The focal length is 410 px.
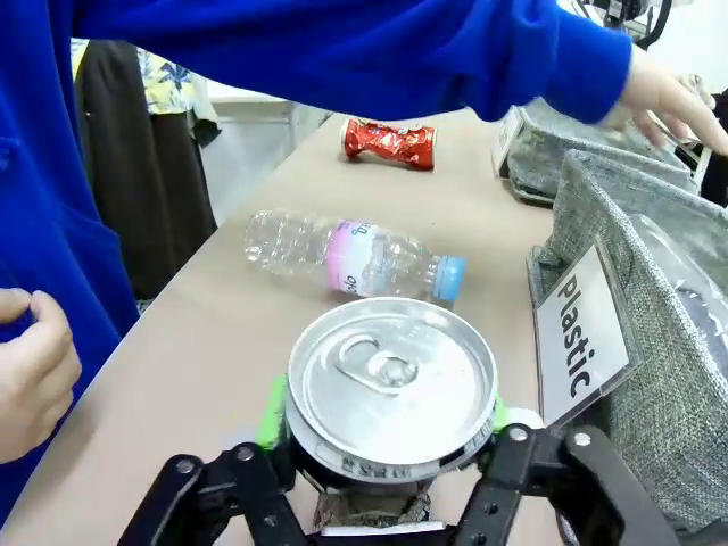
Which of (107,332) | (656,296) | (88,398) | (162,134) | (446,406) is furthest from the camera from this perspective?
(162,134)

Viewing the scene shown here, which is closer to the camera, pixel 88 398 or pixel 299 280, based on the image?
pixel 88 398

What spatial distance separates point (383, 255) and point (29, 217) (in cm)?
25.3

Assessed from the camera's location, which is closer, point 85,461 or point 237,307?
point 85,461

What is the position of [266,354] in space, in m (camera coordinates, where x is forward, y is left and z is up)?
(0.272, 0.066, -0.051)

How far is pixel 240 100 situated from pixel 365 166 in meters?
0.49

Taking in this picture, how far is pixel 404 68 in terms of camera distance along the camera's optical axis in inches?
9.69

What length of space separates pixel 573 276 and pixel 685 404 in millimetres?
147

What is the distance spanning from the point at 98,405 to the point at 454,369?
244 millimetres

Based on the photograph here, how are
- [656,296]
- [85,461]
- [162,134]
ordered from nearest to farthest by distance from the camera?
[656,296], [85,461], [162,134]

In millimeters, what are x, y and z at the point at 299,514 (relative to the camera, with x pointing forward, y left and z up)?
(187, 33, -121)

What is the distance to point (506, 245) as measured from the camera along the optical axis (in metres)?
0.38

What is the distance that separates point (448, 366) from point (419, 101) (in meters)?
0.22

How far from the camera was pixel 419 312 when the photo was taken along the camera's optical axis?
0.12 meters

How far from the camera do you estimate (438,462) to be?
9.4 centimetres

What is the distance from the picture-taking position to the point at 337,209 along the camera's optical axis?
1.393ft

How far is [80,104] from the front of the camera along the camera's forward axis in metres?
0.50

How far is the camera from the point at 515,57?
0.691 ft

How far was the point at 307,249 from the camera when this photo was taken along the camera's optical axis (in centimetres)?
31.7

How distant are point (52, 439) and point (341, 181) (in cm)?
39.7

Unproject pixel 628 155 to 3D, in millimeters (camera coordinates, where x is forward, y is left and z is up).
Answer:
(375, -291, 136)

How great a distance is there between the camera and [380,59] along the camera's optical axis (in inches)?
9.46
